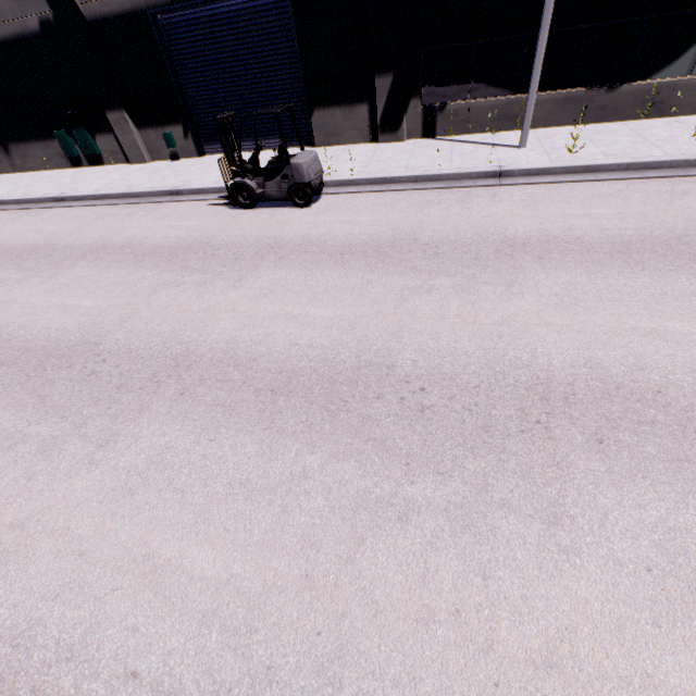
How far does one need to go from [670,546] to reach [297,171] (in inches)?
370

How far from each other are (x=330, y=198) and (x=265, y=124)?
6.30 meters

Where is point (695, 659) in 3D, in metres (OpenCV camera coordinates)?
(2.33, 2.09, 2.33)

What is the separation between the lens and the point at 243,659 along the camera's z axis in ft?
8.63

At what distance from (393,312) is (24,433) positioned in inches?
212

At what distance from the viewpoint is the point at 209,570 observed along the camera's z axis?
3.11 m

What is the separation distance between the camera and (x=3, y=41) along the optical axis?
13.3m

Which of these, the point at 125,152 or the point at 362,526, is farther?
the point at 125,152

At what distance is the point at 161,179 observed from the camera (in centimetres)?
1264

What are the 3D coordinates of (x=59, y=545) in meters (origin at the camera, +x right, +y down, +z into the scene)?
(-2.86, 1.96, 3.45)

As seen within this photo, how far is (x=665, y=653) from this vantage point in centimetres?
238

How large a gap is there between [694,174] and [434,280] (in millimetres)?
7065

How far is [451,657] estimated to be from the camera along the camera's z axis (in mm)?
2492

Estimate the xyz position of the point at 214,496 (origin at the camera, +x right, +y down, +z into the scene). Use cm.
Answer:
(-139, 155, 363)

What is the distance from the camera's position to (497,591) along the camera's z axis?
108 inches

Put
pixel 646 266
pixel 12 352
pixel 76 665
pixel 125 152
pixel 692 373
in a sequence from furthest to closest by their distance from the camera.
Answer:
pixel 125 152
pixel 12 352
pixel 646 266
pixel 692 373
pixel 76 665

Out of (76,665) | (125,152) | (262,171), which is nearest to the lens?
(76,665)

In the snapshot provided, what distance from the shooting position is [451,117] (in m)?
11.5

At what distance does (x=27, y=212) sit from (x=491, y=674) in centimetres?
1778

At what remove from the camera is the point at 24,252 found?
9.63 metres

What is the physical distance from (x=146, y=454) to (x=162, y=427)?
37 centimetres

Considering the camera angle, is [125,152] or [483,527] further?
[125,152]
